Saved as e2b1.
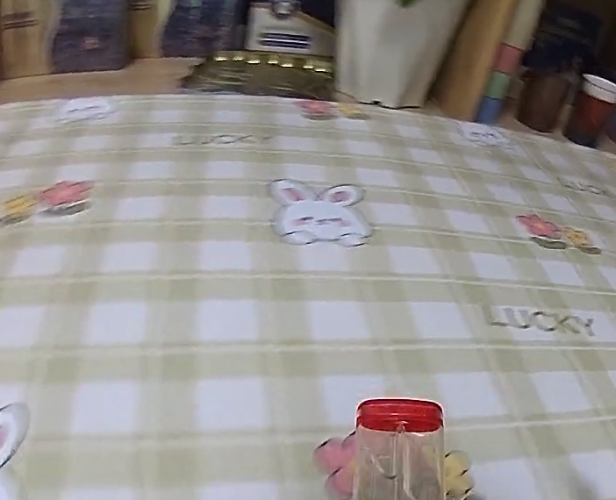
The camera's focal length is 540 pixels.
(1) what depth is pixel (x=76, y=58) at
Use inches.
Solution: 29.1
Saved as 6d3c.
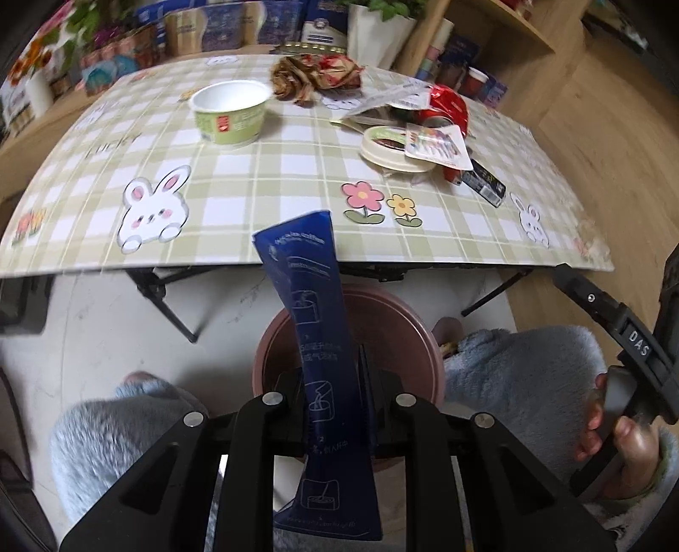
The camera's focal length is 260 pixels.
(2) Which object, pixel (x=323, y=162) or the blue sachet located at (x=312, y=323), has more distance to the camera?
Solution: pixel (x=323, y=162)
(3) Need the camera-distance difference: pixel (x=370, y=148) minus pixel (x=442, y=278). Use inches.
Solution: -23.5
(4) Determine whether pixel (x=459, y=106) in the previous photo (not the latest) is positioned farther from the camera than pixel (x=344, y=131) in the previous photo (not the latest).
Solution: yes
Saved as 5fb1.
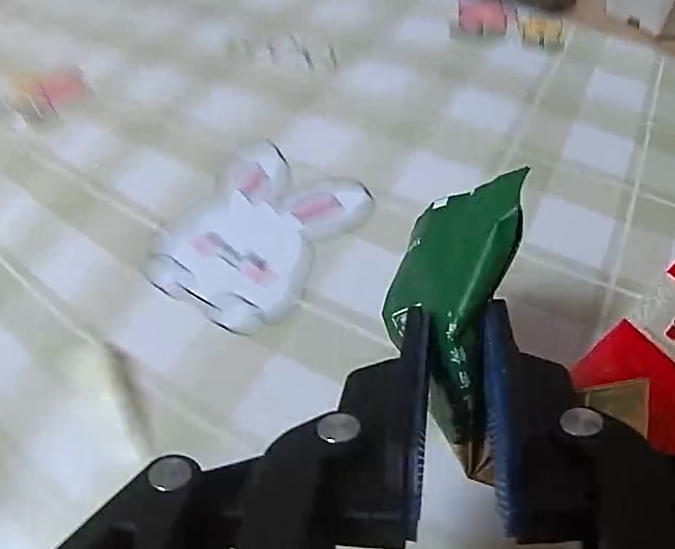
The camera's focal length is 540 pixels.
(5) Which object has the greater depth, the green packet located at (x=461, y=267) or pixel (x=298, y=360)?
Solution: pixel (x=298, y=360)
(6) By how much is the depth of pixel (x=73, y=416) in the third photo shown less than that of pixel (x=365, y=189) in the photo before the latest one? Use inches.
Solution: 1.8
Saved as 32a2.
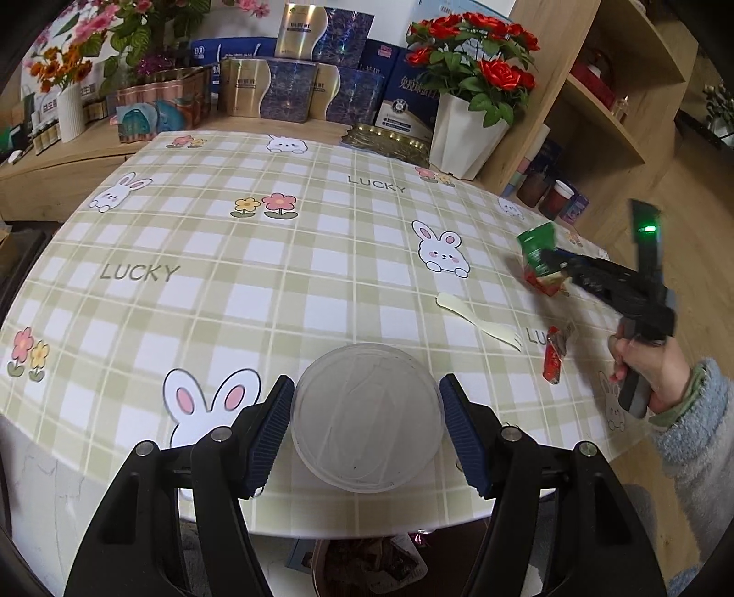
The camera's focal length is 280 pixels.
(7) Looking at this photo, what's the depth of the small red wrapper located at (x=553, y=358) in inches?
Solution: 10.7
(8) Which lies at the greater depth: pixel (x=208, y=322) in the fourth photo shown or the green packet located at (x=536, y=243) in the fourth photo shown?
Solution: green packet located at (x=536, y=243) in the fourth photo shown
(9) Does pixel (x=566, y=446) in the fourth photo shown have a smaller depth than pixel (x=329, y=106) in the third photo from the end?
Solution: yes
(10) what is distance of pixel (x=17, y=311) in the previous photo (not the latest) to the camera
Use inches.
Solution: 8.9
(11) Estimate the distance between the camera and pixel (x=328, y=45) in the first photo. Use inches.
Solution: 34.9
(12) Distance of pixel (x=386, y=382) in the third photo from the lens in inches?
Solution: 3.8
